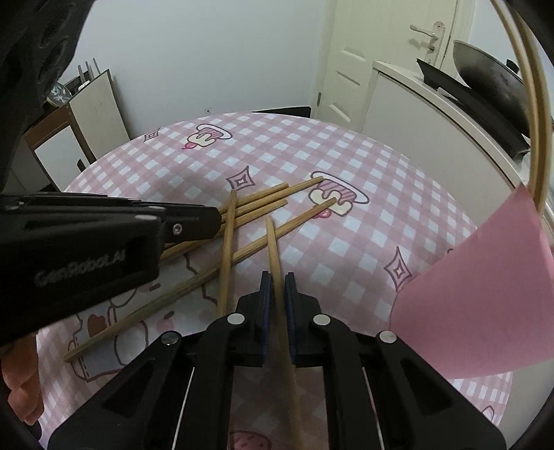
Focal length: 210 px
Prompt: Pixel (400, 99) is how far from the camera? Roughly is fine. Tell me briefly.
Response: 0.31 m.

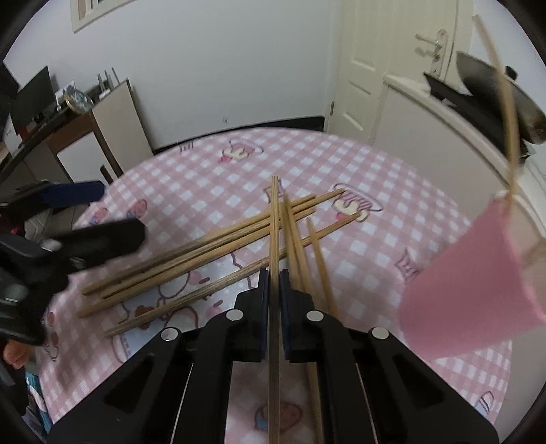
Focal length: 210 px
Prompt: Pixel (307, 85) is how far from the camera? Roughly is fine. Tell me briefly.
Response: 1.29 m.

